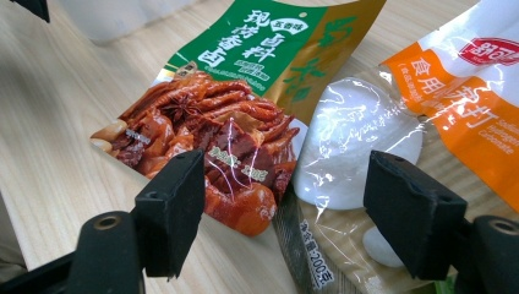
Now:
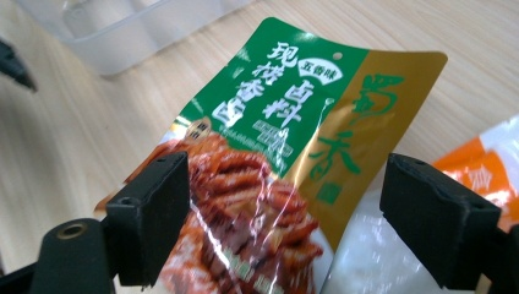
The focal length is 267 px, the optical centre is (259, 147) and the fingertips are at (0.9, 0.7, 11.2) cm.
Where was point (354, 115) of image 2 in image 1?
[319, 48]
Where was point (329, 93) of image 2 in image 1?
[298, 39]
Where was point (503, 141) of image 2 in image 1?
[435, 42]
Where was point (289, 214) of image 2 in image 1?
[269, 122]
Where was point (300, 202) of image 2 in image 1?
[278, 111]
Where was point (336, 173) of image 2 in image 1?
[306, 83]
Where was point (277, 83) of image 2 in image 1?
[253, 37]
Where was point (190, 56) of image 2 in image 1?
[176, 27]
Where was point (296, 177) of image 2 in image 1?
[274, 95]
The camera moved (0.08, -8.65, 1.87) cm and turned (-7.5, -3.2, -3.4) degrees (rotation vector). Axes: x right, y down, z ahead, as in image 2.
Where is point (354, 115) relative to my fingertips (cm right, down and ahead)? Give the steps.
Same point in image 1: (319, 48)
Lens distortion: small
Corrected for the turn = (319, 48) rotated by (7.5, 3.2, 3.4) degrees = (346, 9)
Shift in y = 9 − 115 = -106 px
Pixels from centre = 9 − 147 = -138 px
Depth = (focal length × move down − pixels from centre × move ahead) / shift = (267 × (-8.65) − (-138) × 1.87) / (-106) = (-2309.55 − (-258.06)) / (-106) = -2051.49 / (-106) = 19.4 cm
Right of the camera = (x − centre x) × depth / focal length = (354 − 259) × 19.4 / 267 = 6.9 cm
Down from the camera = (y − centre y) × depth / focal length = (115 − 147) × 19.4 / 267 = -2.3 cm
From the fingertips = (right, down, depth) − fingertips = (6.9, -2.3, 19.4) − (0.9, 0.7, 11.2) = (6.0, -3.0, 8.2) cm
Is that point where the fingertips would close? no
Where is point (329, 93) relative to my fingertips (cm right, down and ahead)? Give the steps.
Same point in image 1: (298, 39)
Lens distortion: small
Corrected for the turn = (298, 39) rotated by (7.5, 3.2, 3.4) degrees = (324, -2)
Shift in y = -2 − 93 = -95 px
Pixels from centre = -2 − 147 = -149 px
Depth = (focal length × move down − pixels from centre × move ahead) / shift = (267 × (-8.65) − (-149) × 1.87) / (-95) = (-2309.55 − (-278.63)) / (-95) = -2030.92 / (-95) = 21.4 cm
Right of the camera = (x − centre x) × depth / focal length = (329 − 259) × 21.4 / 267 = 5.6 cm
Down from the camera = (y − centre y) × depth / focal length = (93 − 147) × 21.4 / 267 = -4.3 cm
From the fingertips = (right, down, depth) − fingertips = (5.6, -4.3, 21.4) − (0.9, 0.7, 11.2) = (4.7, -5.0, 10.2) cm
Is that point where the fingertips would close? no
